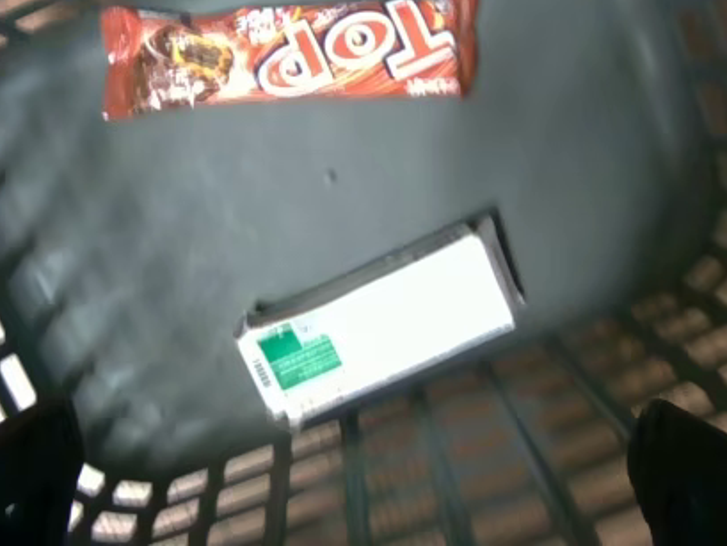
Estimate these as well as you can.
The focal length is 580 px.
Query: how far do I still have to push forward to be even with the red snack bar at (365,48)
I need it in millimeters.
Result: approximately 212 mm
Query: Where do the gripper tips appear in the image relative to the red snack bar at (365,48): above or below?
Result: below
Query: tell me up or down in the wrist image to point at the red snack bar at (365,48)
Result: up
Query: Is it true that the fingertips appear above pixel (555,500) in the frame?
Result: yes
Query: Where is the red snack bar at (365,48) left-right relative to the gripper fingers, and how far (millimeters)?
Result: right 7 mm
